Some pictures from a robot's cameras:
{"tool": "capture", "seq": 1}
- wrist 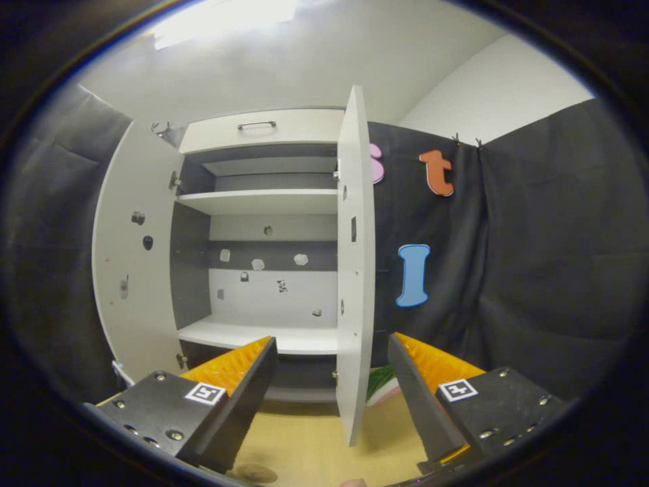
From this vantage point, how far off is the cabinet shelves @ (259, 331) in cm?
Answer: Approximately 67.6 centimetres.
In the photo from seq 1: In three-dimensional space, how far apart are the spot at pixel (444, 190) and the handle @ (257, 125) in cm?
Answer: About 93.9 centimetres apart.
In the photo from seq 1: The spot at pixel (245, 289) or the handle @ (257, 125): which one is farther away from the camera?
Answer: The spot at pixel (245, 289) is the more distant one.
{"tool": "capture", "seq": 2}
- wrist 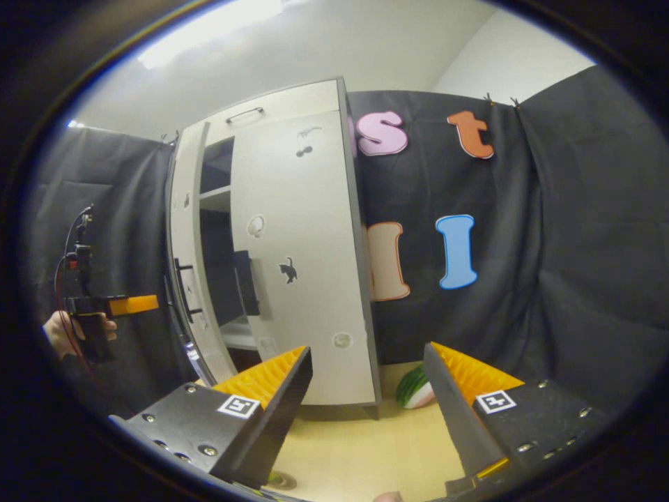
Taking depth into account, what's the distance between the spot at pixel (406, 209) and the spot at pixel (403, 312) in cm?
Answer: About 47.3 centimetres, straight-line.
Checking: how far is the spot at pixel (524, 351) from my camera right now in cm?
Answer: 77.9 centimetres from the camera.
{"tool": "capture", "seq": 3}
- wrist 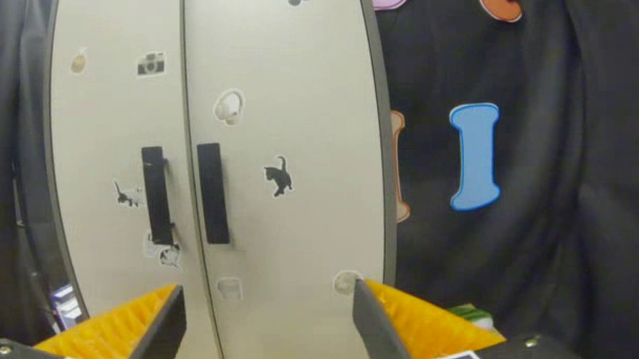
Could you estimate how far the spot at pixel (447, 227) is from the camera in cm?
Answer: I'd estimate 93.3 centimetres.
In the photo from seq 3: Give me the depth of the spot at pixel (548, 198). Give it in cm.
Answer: About 94.4 centimetres.
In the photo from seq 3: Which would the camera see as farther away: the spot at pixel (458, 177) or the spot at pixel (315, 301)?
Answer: The more distant is the spot at pixel (458, 177).
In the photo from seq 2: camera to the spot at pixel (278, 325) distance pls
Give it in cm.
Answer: The camera is 49.0 centimetres from the spot at pixel (278, 325).
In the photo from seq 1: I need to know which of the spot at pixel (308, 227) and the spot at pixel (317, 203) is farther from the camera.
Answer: My answer is the spot at pixel (308, 227).
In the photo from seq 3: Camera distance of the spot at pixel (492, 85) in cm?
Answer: Depth: 86.1 centimetres.
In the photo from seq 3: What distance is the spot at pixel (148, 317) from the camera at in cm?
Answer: About 11.1 centimetres from the camera.
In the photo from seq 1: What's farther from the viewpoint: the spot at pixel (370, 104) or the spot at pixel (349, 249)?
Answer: The farther one is the spot at pixel (370, 104).
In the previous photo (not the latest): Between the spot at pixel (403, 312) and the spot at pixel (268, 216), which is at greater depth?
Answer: Probably the spot at pixel (403, 312).
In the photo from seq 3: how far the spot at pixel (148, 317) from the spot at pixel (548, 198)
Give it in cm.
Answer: ~118.2 centimetres
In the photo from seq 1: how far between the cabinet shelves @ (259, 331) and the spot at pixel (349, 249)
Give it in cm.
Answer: The distance is about 52.7 centimetres.
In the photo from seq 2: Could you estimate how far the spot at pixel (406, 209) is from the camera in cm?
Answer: Roughly 81.6 centimetres from the viewpoint.
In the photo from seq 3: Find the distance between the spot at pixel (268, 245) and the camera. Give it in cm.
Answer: The spot at pixel (268, 245) sits about 47.0 centimetres away.
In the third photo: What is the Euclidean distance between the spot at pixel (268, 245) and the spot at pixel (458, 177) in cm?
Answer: About 64.6 centimetres.
